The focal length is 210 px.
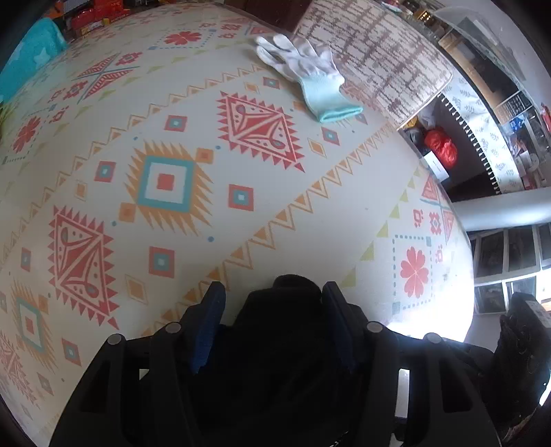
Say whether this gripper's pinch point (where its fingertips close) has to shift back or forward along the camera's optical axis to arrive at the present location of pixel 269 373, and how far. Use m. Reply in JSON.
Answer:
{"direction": "back", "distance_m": 0.033}

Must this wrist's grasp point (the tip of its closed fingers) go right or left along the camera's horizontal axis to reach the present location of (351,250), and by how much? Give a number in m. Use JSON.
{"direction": "right", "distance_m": 0.064}

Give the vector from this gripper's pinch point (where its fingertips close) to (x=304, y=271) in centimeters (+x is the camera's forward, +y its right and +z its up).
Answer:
(1.9, 2.2, 0.5)

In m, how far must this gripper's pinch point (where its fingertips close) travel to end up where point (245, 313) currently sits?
0.026

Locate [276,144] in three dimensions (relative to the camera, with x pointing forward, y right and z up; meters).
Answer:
(0.170, 0.002, 0.073)

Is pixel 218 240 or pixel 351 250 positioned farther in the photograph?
pixel 351 250

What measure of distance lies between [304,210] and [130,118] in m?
0.177

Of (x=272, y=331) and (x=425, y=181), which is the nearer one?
(x=272, y=331)

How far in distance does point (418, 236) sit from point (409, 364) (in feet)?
0.621

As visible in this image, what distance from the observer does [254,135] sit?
0.166m

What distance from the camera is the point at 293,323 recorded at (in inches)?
4.39

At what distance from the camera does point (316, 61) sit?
0.206 metres

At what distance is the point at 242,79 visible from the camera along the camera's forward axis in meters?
0.181

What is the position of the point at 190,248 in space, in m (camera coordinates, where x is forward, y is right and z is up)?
(0.131, -0.055, -0.012)

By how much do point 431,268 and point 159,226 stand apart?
27.5 centimetres

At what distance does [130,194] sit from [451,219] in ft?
1.289

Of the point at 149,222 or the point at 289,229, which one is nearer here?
the point at 149,222

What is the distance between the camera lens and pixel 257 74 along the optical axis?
18.9cm

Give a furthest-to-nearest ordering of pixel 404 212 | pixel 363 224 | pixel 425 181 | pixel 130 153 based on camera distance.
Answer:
pixel 425 181
pixel 404 212
pixel 363 224
pixel 130 153

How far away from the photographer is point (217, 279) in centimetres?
13.1

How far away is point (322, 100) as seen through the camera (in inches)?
7.71

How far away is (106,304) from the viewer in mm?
103

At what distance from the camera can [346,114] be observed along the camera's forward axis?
201 mm

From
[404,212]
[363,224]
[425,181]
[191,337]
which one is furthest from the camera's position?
[425,181]

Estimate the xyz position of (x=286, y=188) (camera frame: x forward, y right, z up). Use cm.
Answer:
(16.2, 0.9, 3.3)

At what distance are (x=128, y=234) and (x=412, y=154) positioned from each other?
0.335 metres

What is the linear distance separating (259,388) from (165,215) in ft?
0.405
